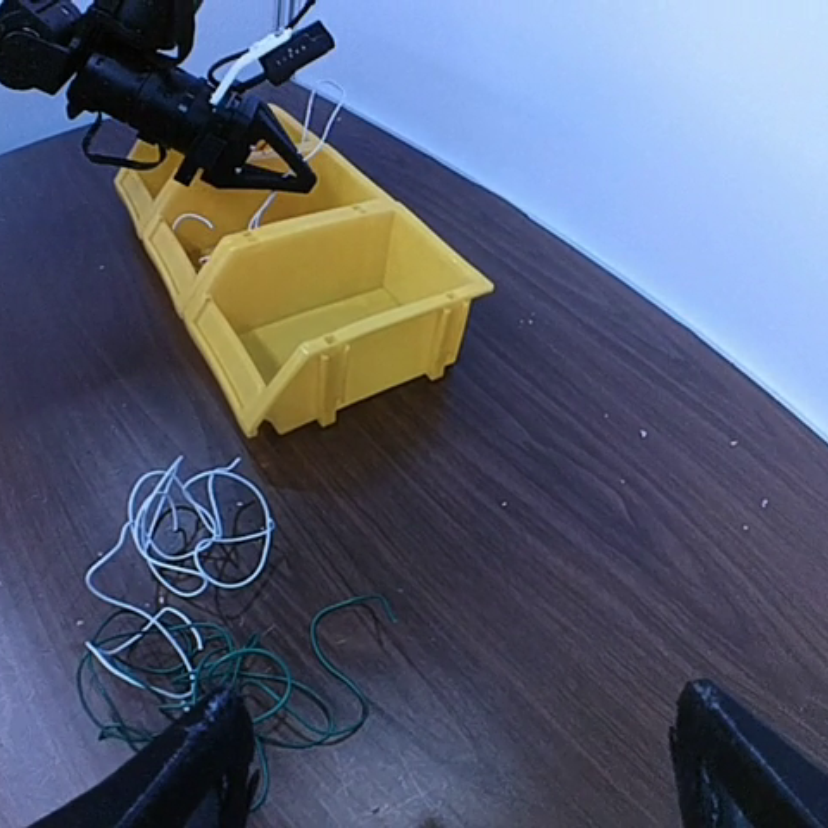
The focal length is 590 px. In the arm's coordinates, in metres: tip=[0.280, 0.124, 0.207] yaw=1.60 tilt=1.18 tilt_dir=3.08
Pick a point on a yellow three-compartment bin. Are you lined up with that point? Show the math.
Yellow three-compartment bin: at (337, 302)
Spot straight below the gripper: (378, 807)
Gap right in the picture ≈ -0.060 m
Gap up in the picture ≈ 0.355 m
Picture right, in the arm's axes = (cos(yaw), sin(yaw)) = (cos(1.60), sin(1.60)) = (-0.029, 1.000)
Picture up, in the arm's axes = (-sin(yaw), cos(yaw)) = (-1.000, -0.029)
Move = gap right × picture right + gap up × picture up = -0.060 × (-0.029, 1.000) + 0.355 × (-1.000, -0.029) = (-0.353, -0.070) m
New position = tip + move = (0.280, 0.124) + (-0.353, -0.070) = (-0.073, 0.054) m
Length of the move = √((-0.353)² + (-0.070)²) = 0.360 m
Lined up (within 0.02 m)? 0.360 ≥ 0.02, so no
